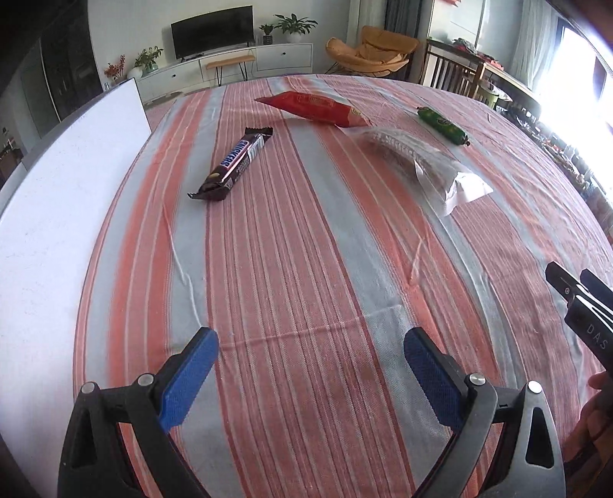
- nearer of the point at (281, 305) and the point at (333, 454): The point at (333, 454).
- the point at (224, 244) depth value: 14 cm.
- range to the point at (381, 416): 9 cm.
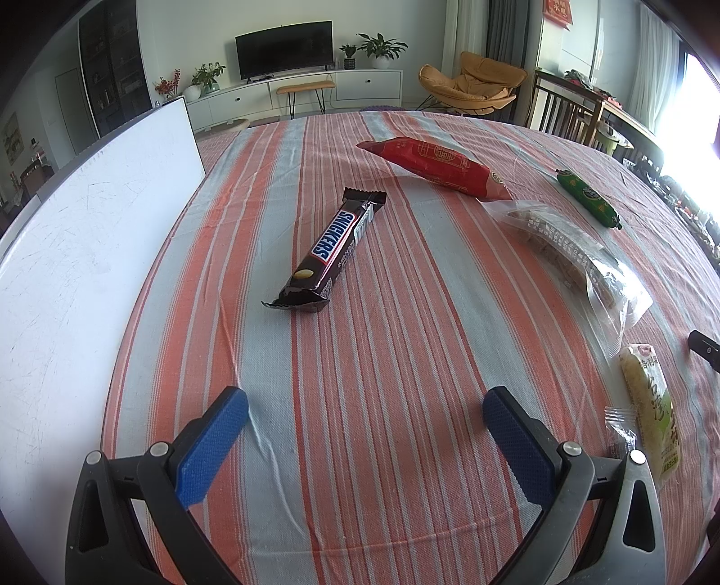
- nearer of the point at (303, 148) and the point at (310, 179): The point at (310, 179).
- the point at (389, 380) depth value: 11 cm.
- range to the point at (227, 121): 176 cm.
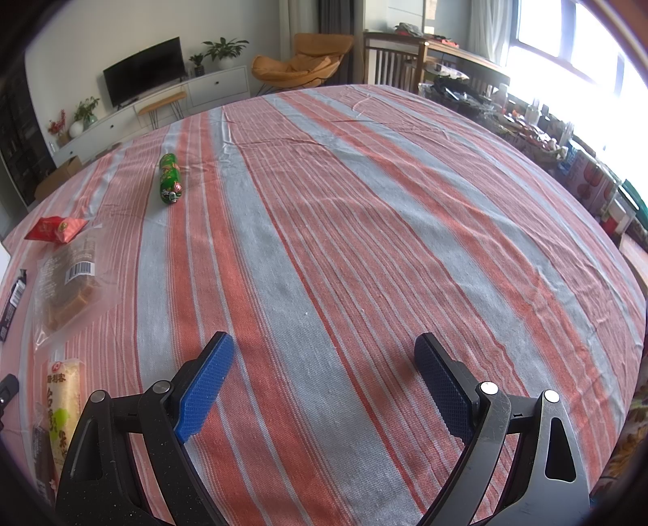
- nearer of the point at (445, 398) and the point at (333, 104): The point at (445, 398).
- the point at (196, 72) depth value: 160 cm.
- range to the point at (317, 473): 8 cm.
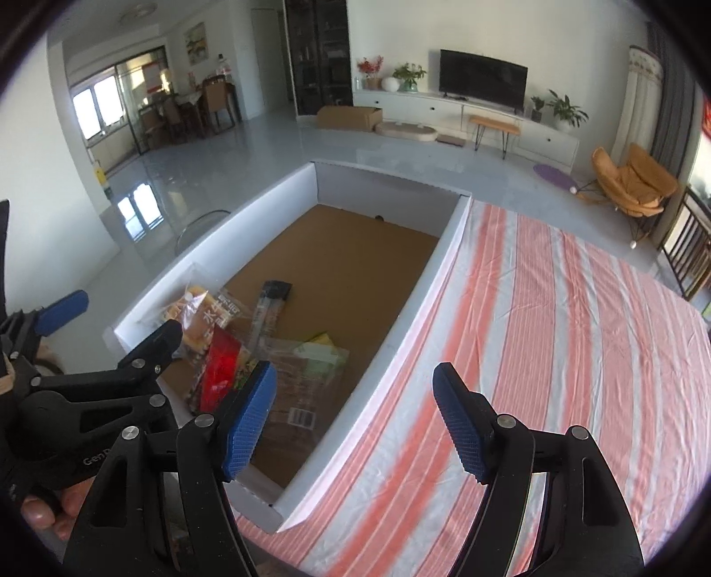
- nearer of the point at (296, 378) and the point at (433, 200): The point at (296, 378).
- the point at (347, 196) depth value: 47 cm.
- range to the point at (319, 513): 20 cm.
